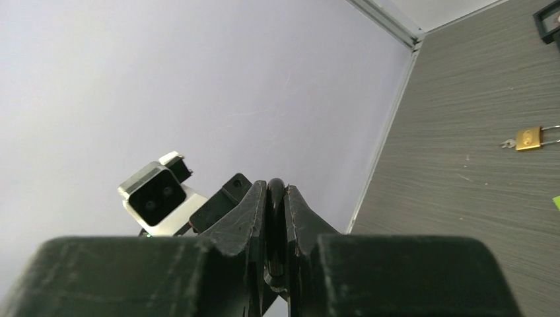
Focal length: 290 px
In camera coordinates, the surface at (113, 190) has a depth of 60.3 cm.
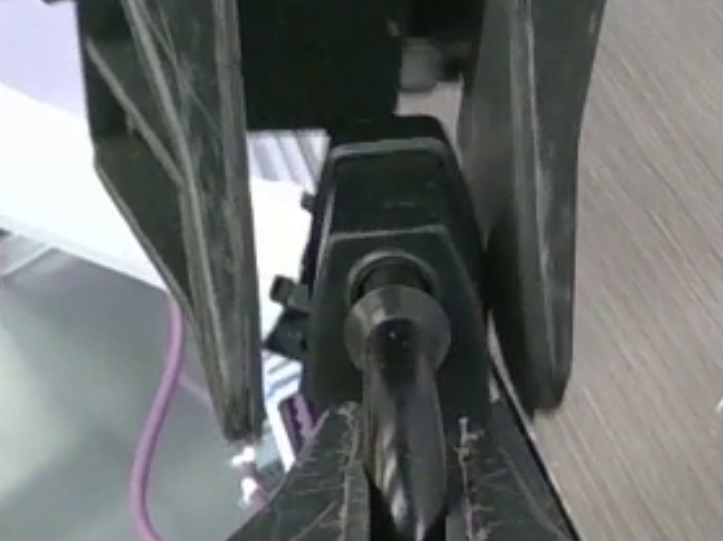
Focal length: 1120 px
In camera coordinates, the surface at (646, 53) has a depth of 69.4 cm.
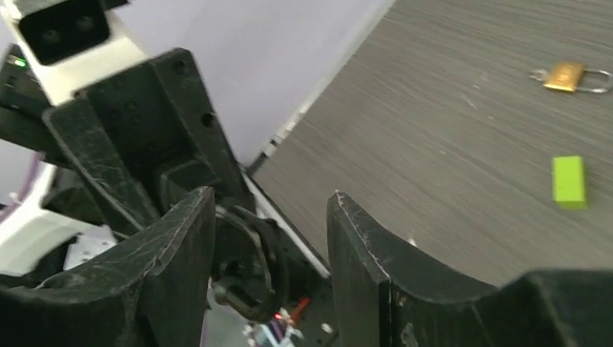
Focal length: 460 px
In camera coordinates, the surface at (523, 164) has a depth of 53.9 cm.
